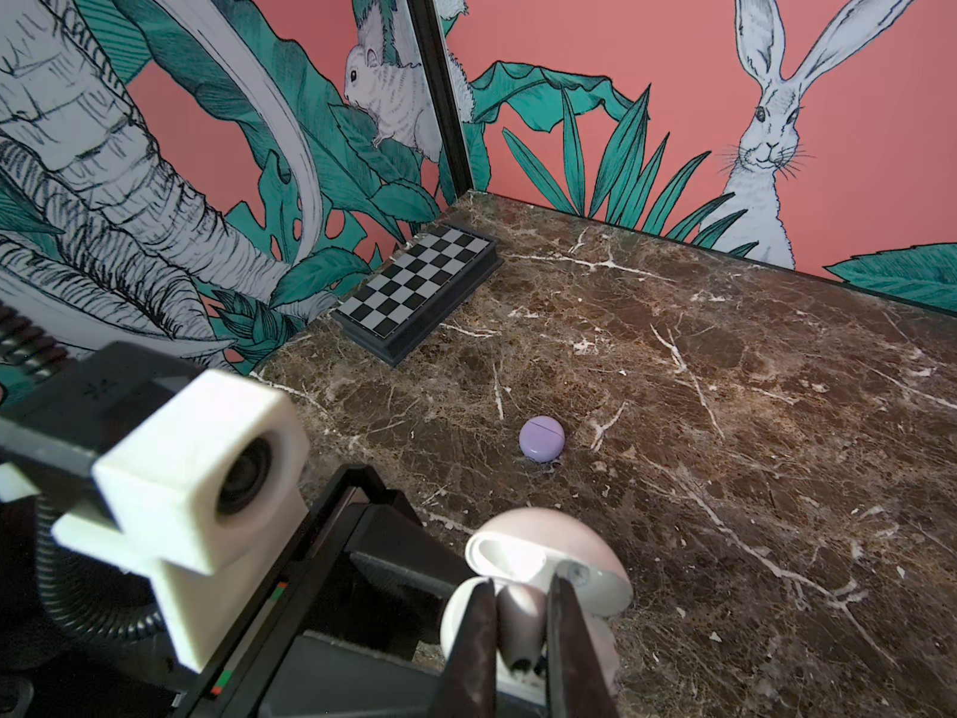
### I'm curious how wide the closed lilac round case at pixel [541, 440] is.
approx. 5.0 cm

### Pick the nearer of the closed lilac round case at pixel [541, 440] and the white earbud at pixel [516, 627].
the white earbud

